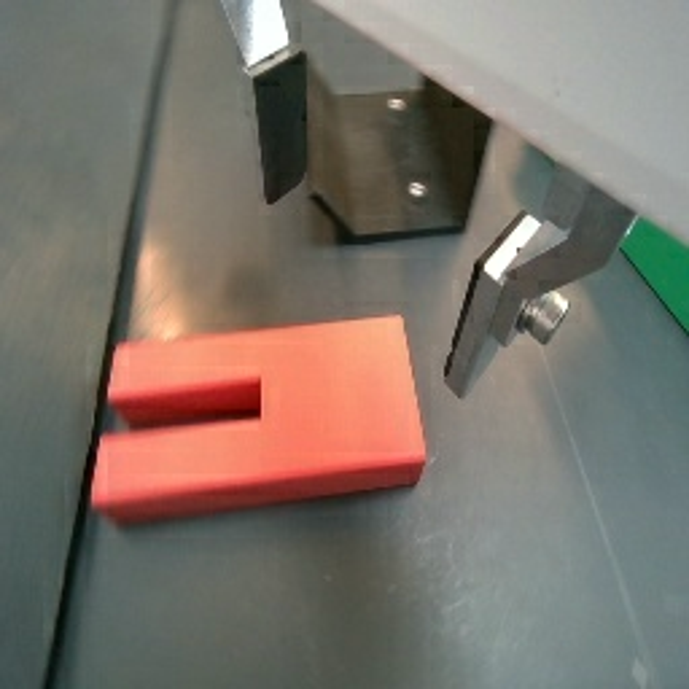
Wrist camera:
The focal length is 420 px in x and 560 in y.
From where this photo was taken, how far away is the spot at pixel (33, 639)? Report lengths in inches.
around 6.6 inches

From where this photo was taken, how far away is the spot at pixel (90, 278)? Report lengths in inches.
around 9.5 inches

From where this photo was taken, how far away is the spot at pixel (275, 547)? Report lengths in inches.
around 7.8 inches

